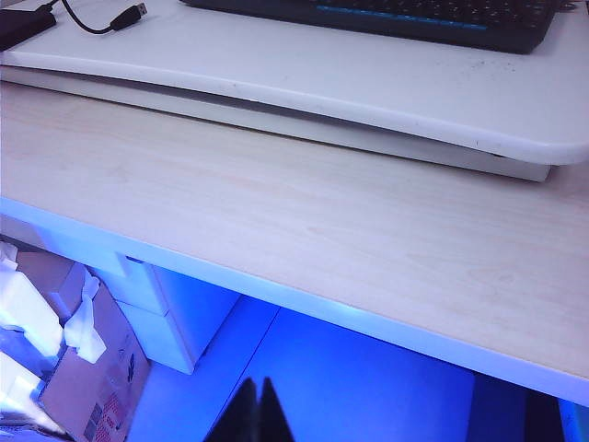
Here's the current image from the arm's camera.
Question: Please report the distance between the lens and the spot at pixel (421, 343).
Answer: Around 25.7 cm.

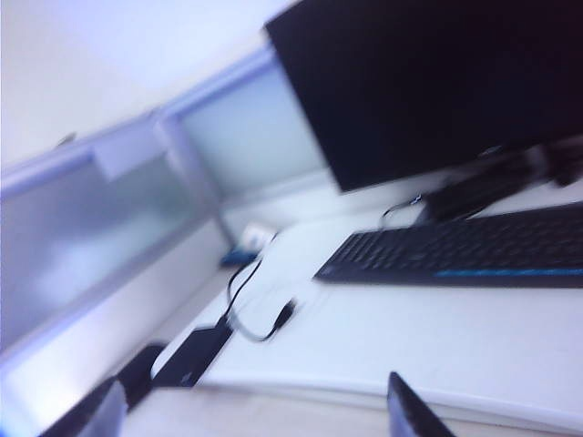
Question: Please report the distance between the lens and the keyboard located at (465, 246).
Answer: Around 53.1 cm.

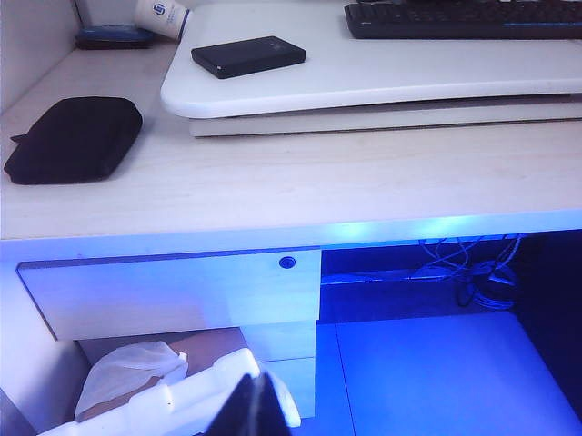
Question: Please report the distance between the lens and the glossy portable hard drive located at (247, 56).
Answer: Around 48.5 cm.

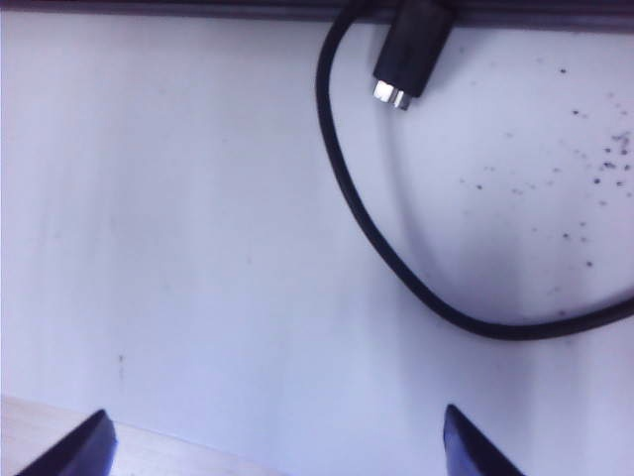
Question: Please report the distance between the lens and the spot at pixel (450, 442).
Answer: Around 9.2 cm.

